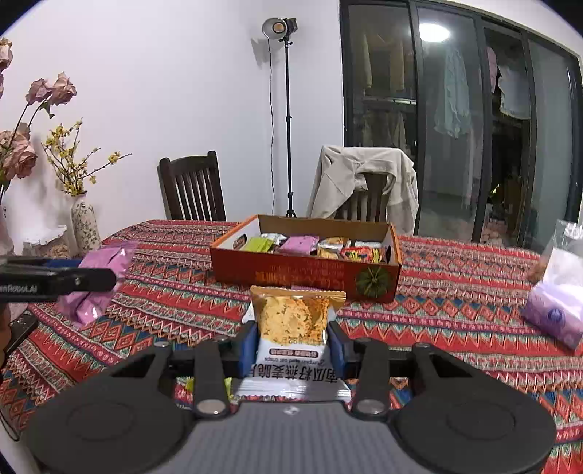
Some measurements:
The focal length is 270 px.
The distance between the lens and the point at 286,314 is 13 centimetres.
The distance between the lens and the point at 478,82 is 142 centimetres.
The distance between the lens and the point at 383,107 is 181 centimetres.
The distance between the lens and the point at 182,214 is 105 centimetres.
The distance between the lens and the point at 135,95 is 72 centimetres.
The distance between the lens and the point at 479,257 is 56 centimetres.
